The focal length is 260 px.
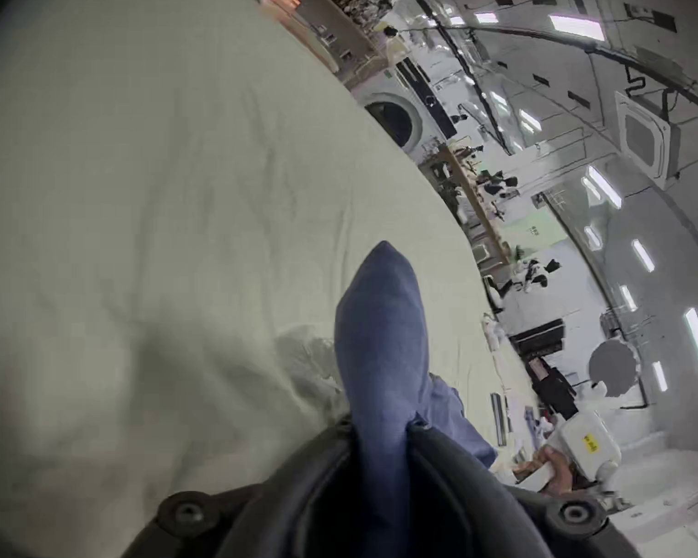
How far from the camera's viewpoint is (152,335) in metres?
0.138

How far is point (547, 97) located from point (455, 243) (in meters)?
8.436

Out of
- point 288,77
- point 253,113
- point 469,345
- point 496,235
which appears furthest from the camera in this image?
point 496,235

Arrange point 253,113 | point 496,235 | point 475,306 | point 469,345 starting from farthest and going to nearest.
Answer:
point 496,235, point 475,306, point 469,345, point 253,113

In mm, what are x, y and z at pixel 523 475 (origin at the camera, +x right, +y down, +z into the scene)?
(254, 296, 255)

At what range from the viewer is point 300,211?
311 millimetres

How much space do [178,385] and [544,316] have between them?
5545 mm

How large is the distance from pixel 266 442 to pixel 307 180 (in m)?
0.316

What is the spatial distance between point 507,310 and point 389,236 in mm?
4906

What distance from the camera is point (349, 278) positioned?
338mm

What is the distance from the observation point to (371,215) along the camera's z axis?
475mm

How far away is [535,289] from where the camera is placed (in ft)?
13.256

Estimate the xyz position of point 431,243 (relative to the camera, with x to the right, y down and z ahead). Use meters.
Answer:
(0.232, -0.102, 0.716)

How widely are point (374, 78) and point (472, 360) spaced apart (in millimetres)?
1425

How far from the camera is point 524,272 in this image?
3664 mm

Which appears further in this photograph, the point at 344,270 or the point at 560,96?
the point at 560,96

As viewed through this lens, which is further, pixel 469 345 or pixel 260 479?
pixel 469 345

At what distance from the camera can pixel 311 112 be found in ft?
1.479

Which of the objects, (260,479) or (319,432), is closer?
(260,479)

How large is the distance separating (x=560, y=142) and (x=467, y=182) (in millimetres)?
6361

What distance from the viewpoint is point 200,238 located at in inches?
7.58

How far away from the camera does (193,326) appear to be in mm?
165

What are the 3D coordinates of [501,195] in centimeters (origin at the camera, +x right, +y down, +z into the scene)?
(266.3, -153.7, 396.4)
